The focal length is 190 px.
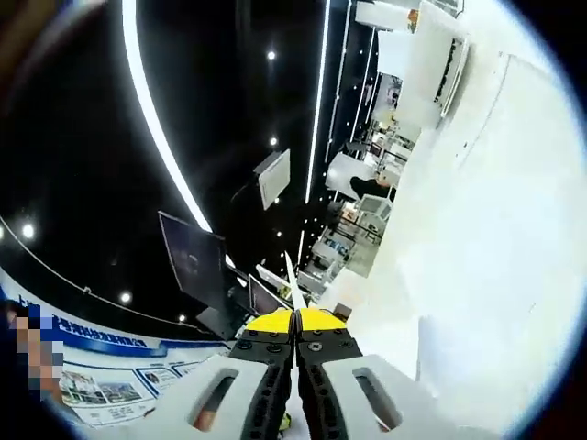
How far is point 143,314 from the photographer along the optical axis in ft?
7.285

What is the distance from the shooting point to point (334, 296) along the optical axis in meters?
1.932

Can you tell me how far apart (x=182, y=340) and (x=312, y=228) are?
4358 mm

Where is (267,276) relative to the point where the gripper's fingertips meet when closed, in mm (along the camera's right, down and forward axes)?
(-544, 1006, 3557)

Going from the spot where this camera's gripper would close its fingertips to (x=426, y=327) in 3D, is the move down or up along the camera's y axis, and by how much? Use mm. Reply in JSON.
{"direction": "down", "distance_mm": 62}

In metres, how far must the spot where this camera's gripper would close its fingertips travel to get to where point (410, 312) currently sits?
0.186

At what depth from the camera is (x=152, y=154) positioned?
5.371ft

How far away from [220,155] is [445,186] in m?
2.802

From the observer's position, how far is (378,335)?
0.266 metres

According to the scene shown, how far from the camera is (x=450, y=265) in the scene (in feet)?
0.558

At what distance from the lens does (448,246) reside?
197 mm

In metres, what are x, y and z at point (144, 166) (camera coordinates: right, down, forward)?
(-1.669, -0.627, 1.606)

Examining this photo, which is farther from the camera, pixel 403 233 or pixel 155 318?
pixel 155 318

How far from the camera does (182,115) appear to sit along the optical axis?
1714 millimetres

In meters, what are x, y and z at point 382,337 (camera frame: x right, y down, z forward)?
(0.141, 0.186, 0.248)

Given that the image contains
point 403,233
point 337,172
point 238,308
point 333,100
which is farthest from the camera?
point 337,172

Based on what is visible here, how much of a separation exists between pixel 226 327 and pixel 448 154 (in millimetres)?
1713

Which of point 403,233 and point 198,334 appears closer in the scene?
point 403,233

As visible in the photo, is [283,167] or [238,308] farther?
[283,167]

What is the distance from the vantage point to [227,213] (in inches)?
127.87

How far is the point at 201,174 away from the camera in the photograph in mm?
2410

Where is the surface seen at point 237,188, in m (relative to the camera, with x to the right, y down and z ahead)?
(-0.984, -0.589, 3.186)

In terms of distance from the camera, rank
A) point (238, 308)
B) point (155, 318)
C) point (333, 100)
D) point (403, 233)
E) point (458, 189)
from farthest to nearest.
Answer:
1. point (333, 100)
2. point (155, 318)
3. point (238, 308)
4. point (403, 233)
5. point (458, 189)

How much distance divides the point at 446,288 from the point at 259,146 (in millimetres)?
3373

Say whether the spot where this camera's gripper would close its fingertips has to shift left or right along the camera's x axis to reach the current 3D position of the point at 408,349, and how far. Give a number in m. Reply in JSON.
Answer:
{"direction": "right", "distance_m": 0.121}

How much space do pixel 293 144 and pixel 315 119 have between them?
0.824 meters

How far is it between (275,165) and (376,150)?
1800 millimetres
